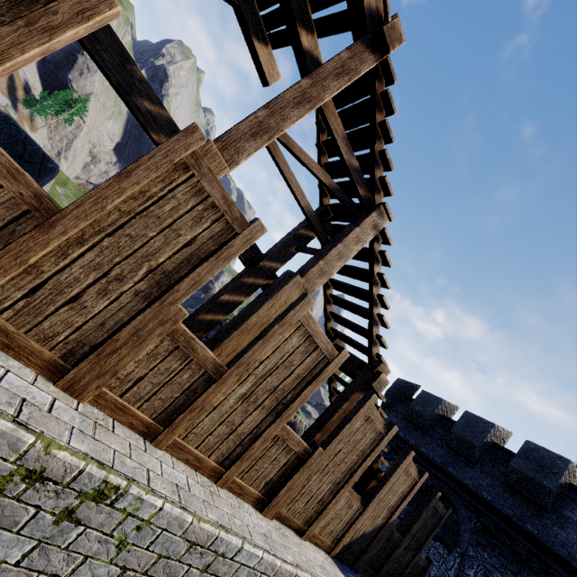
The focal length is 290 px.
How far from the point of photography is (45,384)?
88.2 inches

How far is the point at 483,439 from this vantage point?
11766 mm

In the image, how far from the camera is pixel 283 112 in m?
3.45

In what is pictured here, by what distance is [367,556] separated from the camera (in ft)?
17.5

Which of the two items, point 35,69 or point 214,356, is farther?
point 35,69

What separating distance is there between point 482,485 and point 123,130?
9520cm

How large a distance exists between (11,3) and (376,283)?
4.86m

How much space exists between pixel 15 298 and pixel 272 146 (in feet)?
10.1

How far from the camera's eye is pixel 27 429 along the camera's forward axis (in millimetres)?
1813

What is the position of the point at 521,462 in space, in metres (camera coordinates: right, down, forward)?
(8.38, 6.27, 10.38)

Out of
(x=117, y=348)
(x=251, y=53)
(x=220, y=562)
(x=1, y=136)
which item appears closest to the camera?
(x=117, y=348)

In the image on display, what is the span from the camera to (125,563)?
2.32m

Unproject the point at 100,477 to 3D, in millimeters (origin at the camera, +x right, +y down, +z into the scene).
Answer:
(-1345, 1352, 2064)

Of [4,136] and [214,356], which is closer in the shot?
[214,356]

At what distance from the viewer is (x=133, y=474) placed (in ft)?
7.54

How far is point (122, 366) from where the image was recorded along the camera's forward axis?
98.9 inches

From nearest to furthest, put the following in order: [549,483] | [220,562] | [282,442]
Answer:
[220,562] < [282,442] < [549,483]

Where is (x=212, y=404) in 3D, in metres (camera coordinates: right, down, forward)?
(-0.82, 1.25, 3.11)

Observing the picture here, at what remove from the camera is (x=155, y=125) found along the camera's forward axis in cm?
397

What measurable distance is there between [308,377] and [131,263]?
2.44 metres

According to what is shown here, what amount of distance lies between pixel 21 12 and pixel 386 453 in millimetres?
18216

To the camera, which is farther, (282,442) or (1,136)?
(1,136)

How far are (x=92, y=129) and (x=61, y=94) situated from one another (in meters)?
14.0
